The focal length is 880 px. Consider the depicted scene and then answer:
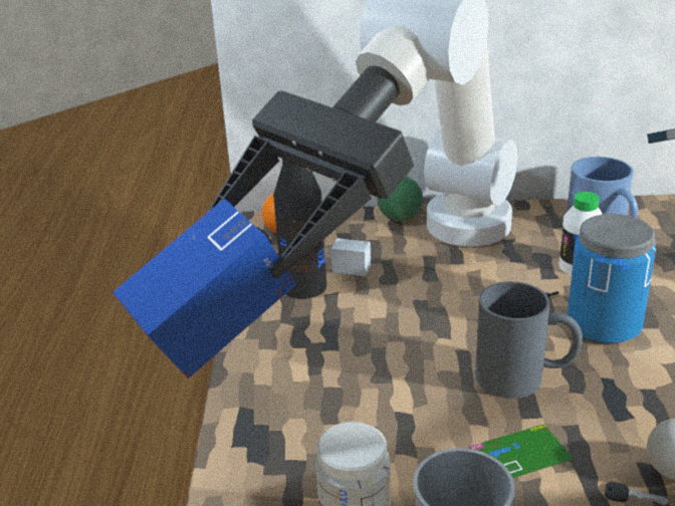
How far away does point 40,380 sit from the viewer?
2316mm

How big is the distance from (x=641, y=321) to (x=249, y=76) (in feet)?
2.019

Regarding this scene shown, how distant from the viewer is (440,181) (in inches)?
47.47

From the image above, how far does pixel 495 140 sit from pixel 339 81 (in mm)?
236

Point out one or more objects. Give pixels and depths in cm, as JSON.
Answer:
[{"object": "ball", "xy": [402, 201], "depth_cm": 125.1}, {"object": "block", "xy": [351, 257], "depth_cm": 115.9}, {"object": "key", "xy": [624, 494], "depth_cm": 82.4}, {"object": "card", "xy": [525, 450], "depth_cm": 88.1}]

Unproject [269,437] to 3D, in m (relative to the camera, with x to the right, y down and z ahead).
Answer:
(-0.071, 0.192, 0.911)

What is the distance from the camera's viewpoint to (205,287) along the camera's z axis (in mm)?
729

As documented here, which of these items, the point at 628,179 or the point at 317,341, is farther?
the point at 628,179

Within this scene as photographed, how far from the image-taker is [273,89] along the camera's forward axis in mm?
1248

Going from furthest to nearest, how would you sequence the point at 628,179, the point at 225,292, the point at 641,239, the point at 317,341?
the point at 628,179 > the point at 317,341 > the point at 641,239 > the point at 225,292

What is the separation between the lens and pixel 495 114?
127.0cm

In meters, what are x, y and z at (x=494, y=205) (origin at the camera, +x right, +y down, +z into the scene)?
(0.222, -0.068, 1.251)

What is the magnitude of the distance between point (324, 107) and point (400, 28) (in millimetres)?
109

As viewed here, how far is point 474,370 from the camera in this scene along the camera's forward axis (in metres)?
0.992

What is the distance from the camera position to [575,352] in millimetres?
940

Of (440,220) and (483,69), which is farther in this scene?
(440,220)

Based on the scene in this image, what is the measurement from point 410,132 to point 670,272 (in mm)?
404

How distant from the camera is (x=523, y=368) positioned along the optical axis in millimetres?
930
